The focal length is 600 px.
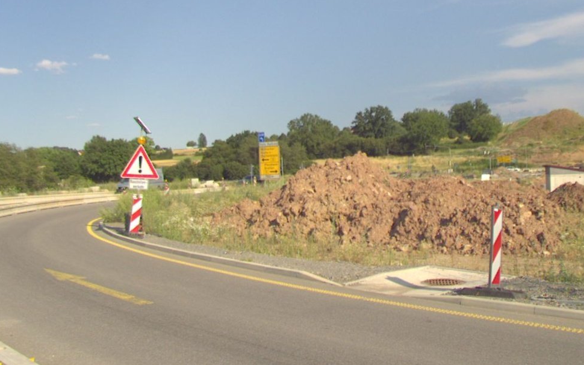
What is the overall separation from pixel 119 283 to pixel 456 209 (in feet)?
35.2

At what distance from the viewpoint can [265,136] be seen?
55531 millimetres

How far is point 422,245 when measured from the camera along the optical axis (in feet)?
53.1

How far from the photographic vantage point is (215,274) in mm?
10943

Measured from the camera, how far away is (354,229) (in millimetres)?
18376

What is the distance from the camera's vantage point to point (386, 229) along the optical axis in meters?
18.0

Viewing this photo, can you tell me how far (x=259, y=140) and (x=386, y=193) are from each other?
27.6m

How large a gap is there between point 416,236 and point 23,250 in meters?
10.6

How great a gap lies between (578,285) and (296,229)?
442 inches

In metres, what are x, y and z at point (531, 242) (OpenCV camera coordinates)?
(5.97, 1.45, 14.70)

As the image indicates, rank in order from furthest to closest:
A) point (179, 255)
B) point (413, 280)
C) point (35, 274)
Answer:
point (179, 255), point (35, 274), point (413, 280)

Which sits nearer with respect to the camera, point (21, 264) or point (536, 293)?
point (536, 293)

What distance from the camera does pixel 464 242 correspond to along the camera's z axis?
15327mm

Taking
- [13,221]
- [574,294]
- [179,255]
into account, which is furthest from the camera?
[13,221]

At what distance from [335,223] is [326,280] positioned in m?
9.62

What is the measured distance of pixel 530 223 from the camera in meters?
15.4

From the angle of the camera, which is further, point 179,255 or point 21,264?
point 179,255

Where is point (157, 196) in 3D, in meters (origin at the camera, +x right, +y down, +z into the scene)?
(-6.15, 0.64, 27.86)

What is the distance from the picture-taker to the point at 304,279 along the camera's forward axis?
10046 millimetres

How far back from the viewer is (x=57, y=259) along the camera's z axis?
13787 mm

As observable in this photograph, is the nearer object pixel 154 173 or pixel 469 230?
pixel 469 230

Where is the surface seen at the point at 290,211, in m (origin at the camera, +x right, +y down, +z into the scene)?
(-0.04, 0.93, 19.85)

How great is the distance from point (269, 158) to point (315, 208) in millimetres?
36007
